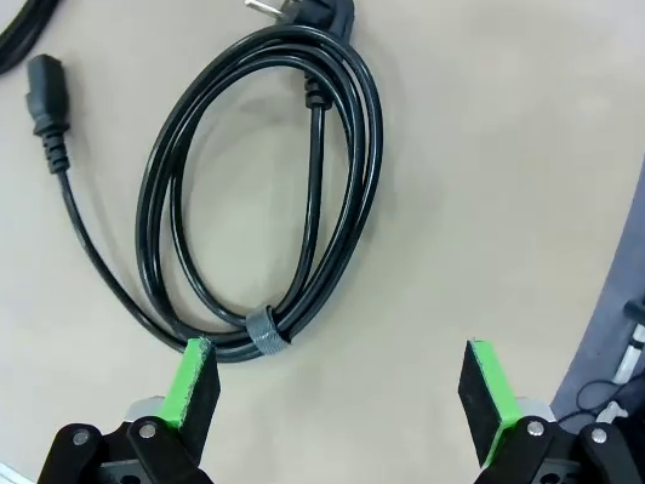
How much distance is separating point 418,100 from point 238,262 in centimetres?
11.9

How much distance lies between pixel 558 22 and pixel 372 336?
19.8 centimetres

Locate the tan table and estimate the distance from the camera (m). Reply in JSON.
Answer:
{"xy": [506, 121], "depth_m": 0.202}

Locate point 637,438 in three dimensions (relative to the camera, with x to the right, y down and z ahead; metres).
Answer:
(0.969, 0.608, 1.006)

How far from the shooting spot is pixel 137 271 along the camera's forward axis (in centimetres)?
21.8

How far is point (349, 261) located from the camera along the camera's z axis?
21.5 cm

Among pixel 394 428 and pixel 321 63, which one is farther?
pixel 394 428

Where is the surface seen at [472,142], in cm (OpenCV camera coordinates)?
(7.4, -4.9, 20.4)

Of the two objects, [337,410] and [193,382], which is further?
[337,410]

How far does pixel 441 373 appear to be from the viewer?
223mm

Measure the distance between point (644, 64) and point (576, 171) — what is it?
0.09 metres

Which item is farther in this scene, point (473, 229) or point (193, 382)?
point (473, 229)

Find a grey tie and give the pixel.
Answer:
(263, 331)

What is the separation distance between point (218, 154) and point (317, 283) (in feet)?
0.26

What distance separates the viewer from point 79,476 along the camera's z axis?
0.245 ft

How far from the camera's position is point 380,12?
19.6 cm

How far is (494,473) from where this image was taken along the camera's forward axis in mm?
79

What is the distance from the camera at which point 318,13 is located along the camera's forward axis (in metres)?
0.17

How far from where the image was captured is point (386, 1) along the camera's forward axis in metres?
0.20
